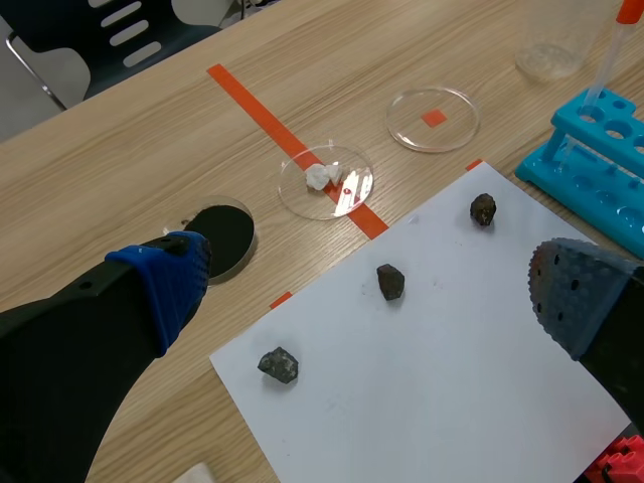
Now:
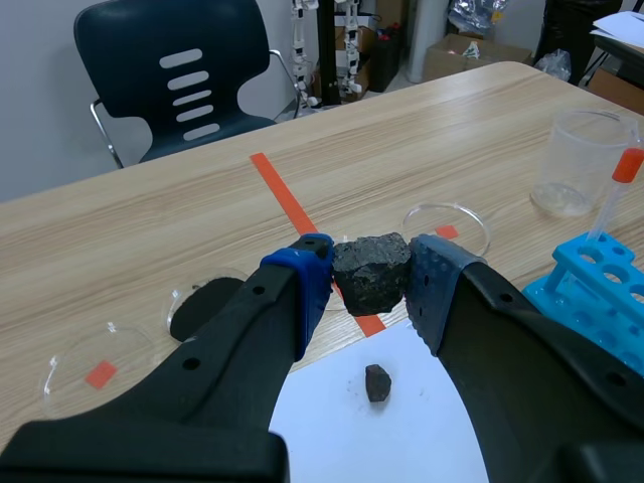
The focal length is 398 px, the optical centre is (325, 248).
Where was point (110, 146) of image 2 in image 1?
[44, 87]
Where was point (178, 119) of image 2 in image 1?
[112, 43]
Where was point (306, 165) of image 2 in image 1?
[271, 70]
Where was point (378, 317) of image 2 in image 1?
[379, 217]
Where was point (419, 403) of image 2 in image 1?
[433, 292]
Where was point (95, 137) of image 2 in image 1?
[24, 79]
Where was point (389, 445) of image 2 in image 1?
[412, 336]
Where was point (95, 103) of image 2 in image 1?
[10, 37]
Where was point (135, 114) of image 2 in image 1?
[61, 45]
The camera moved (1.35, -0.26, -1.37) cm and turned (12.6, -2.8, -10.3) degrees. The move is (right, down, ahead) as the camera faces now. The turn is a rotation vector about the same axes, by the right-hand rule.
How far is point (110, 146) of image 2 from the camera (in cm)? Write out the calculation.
Match in image 1: (44, 87)
Lens distortion: small
Without the rotation = (44, 87) rotated by (-12.6, 2.8, 10.3) degrees = (113, 144)
Parallax in x = 113 − 110 = 3 px, too small to triangulate
Estimated depth ≈ 88.6 cm
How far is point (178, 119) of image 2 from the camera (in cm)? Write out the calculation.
Match in image 1: (112, 43)
Lens distortion: small
Without the rotation = (112, 43) rotated by (-12.6, 2.8, 10.3) degrees = (182, 118)
Parallax in x = 182 − 178 = 4 px, too small to triangulate
Estimated depth ≈ 110.3 cm
